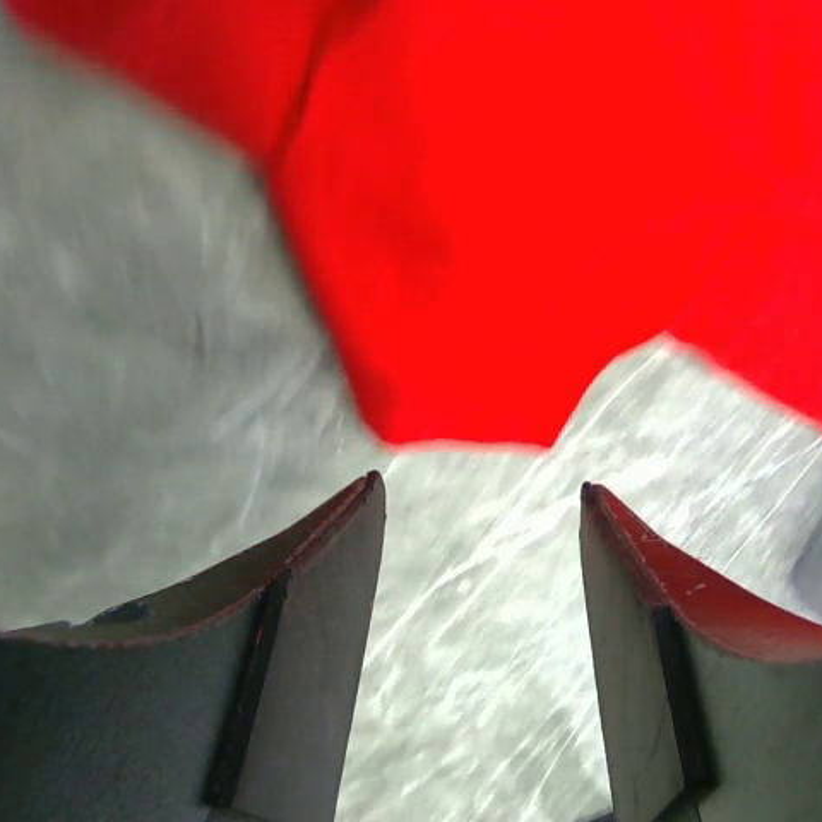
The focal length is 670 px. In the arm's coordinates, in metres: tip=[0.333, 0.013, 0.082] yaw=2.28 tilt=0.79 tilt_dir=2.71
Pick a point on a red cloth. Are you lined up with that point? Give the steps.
Red cloth: pixel (523, 189)
Spot straight below the gripper: (316, 370)
Offset right in the picture ≈ 0.068 m
Offset up in the picture ≈ 0.043 m
Picture right, in the arm's axes = (cos(yaw), sin(yaw)) = (cos(2.28), sin(2.28)) = (-0.651, 0.759)
Picture up, in the arm's axes = (-sin(yaw), cos(yaw)) = (-0.759, -0.651)
Move = offset right * picture right + offset up * picture up = 0.068 * (-0.651, 0.759) + 0.043 * (-0.759, -0.651) = (-0.077, 0.024) m
Target = tip + move = (0.333, 0.013) + (-0.077, 0.024) = (0.256, 0.037) m
Distance to move = sqrt((-0.077)^2 + 0.024^2) = 0.081 m
Lined up (within 0.02 m)? 0.081 >= 0.02, so no
